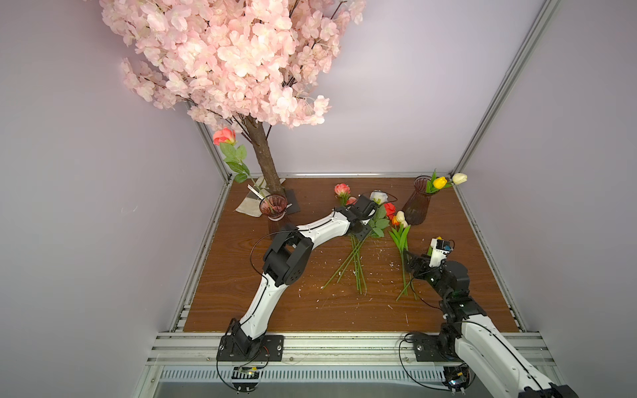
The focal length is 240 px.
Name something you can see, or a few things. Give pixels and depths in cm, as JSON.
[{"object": "white tulip", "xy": [459, 178], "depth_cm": 82.1}, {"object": "pink orange rose", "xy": [234, 155], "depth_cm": 78.7}, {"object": "beige paper sheet", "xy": [248, 204], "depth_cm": 112.0}, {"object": "pink cherry blossom tree", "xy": [253, 83], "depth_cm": 52.5}, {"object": "orange tulip", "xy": [394, 220], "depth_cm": 101.6}, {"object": "aluminium front rail", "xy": [378, 349], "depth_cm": 76.0}]
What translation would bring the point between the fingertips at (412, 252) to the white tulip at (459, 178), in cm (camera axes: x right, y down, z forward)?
14.4, -26.2, -3.7
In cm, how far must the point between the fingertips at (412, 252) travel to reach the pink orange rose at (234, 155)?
69.9
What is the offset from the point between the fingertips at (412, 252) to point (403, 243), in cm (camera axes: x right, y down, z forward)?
-0.1, -1.3, 9.6
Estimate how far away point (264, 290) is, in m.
0.602
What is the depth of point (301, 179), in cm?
124.2
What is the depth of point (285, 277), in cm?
56.3
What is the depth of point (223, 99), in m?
0.564
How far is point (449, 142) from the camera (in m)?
1.098
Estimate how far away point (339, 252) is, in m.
0.961
